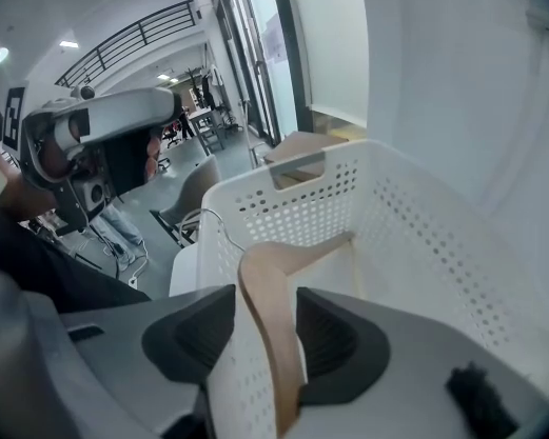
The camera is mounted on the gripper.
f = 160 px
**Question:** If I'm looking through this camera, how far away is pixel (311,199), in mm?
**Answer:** 251

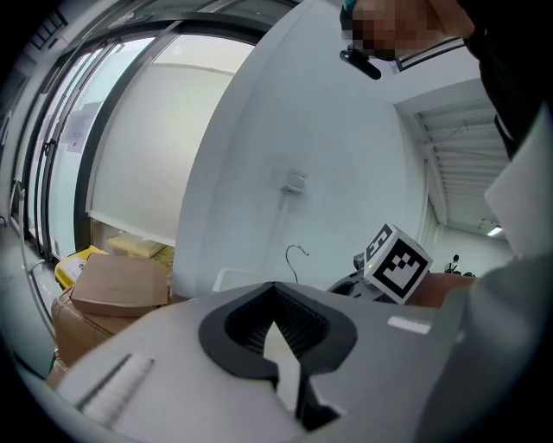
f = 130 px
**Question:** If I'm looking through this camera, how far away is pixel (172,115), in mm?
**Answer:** 555

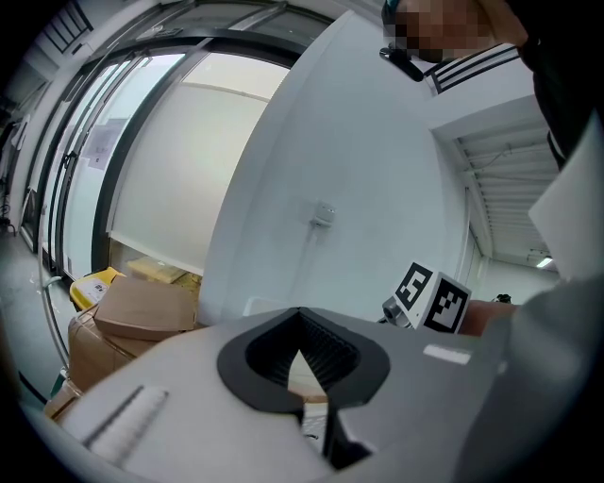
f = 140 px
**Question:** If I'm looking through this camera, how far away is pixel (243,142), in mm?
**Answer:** 740

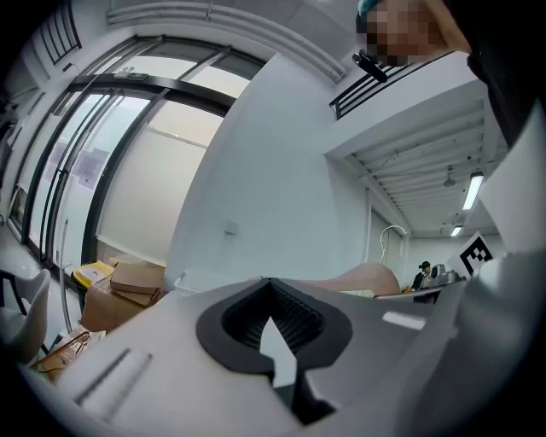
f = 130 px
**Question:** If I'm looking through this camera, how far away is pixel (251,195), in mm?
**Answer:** 1016

